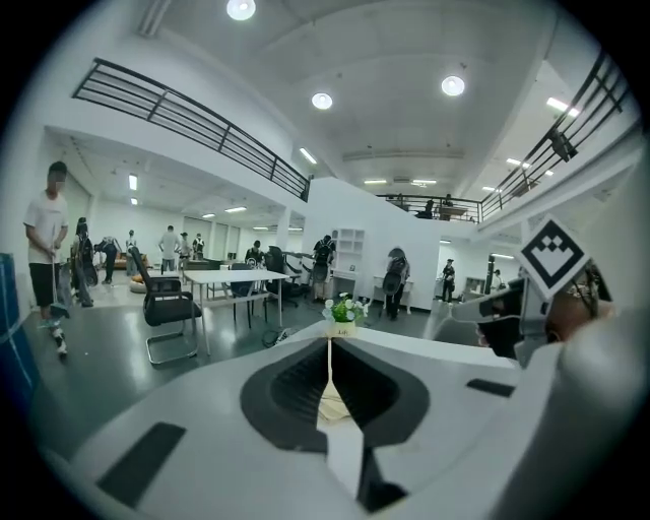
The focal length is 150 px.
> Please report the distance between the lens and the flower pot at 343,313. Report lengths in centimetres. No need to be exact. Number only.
58
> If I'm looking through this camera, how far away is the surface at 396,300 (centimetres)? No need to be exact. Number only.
294
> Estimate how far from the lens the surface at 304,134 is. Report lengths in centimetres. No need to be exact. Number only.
445
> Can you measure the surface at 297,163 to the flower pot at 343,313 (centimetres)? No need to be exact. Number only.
766
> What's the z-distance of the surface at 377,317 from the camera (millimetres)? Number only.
2919
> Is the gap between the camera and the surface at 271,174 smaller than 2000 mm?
No
